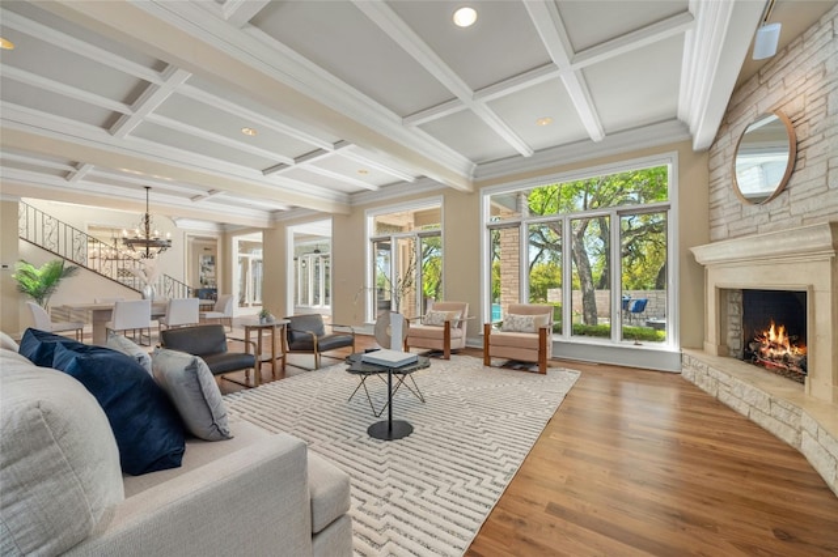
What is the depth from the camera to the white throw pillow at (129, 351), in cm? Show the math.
Edges: (108, 336), (152, 364)
Actual size across the line of sight ≈ 28.3 cm
Size in the image = sqrt((152 - 108)^2 + (364 - 336)^2) = 52 px
Focal length ≈ 360 px
Distance from the camera = focal length * actual size / size in the image = 360 * 28.3 / 52 = 195.9 cm
